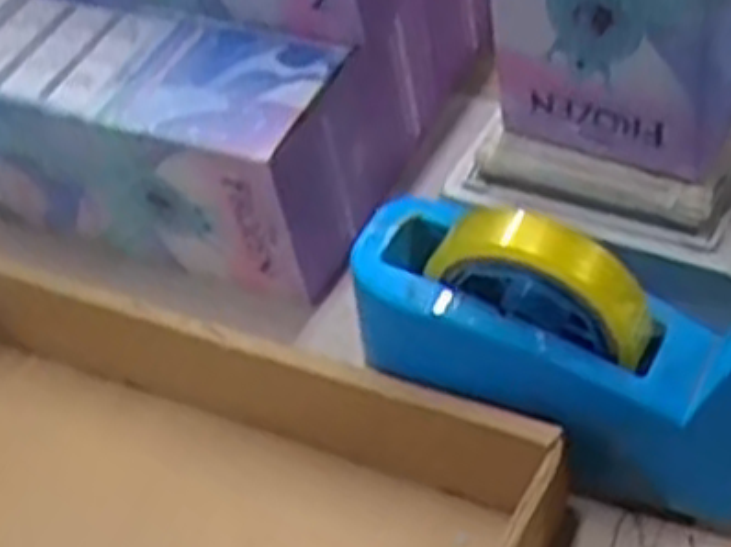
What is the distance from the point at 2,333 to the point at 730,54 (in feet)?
1.315

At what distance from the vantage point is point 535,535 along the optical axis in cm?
53.3

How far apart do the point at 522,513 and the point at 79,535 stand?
218mm

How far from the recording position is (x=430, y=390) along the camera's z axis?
1.801 ft

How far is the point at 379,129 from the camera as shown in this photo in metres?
0.706

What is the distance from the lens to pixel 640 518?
0.547 m

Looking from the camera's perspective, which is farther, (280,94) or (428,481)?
(280,94)

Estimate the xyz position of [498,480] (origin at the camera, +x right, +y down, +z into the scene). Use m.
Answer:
(0.059, 0.092, 0.547)

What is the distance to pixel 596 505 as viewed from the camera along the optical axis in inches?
21.87

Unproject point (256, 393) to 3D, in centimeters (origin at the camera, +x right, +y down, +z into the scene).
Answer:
(-5.2, 5.8, 60.2)

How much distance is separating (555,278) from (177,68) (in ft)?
0.856

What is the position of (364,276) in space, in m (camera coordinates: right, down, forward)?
(0.000, 0.001, 0.550)

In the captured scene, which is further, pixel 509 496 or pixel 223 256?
pixel 223 256

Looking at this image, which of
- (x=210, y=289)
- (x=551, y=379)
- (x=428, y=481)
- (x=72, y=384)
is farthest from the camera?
(x=210, y=289)

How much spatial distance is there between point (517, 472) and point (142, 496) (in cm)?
18.0

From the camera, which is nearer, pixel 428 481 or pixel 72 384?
pixel 428 481

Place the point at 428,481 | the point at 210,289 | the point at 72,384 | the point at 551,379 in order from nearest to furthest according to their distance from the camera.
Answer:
the point at 551,379, the point at 428,481, the point at 72,384, the point at 210,289

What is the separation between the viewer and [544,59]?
58.8 cm

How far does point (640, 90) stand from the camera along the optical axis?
560 millimetres

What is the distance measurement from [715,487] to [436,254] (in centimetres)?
15.8

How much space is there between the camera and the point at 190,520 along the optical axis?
0.581m

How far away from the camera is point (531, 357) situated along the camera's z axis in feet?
1.707

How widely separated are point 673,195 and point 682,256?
0.096 ft
